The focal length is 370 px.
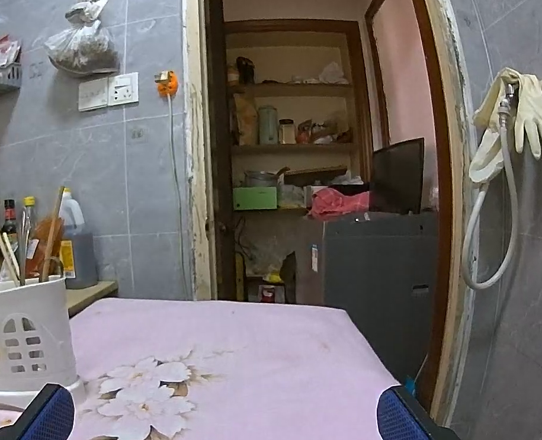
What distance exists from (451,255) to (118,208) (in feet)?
3.015

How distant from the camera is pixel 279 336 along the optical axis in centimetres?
49.4

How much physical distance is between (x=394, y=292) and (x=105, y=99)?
1144mm

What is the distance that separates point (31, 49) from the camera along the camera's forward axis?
2.776ft

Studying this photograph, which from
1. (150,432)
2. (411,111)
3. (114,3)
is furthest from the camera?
(411,111)

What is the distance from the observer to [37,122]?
2.814 feet

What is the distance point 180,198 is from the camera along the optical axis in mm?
886

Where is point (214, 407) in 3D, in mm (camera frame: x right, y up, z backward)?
(-50, -175, -306)

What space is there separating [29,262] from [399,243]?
46.62 inches

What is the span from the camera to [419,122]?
4.874 feet

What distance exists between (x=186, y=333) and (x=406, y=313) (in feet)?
3.410

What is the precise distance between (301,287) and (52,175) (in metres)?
1.133

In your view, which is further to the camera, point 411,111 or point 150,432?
point 411,111

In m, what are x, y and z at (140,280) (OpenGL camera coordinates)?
(-0.334, -0.151, -0.887)

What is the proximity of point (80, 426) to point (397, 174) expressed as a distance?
1.478 meters

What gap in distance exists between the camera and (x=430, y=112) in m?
1.346

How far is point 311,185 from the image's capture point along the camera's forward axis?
7.068 ft

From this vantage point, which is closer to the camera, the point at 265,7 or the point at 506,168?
the point at 506,168

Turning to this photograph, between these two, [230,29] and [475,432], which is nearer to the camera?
[475,432]

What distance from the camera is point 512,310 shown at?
0.805 meters

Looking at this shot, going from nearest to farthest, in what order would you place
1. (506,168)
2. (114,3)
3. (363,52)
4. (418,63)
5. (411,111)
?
(506,168) → (114,3) → (418,63) → (411,111) → (363,52)

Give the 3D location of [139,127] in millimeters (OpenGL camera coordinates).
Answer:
(-325, 245, -870)

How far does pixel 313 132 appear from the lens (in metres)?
2.190
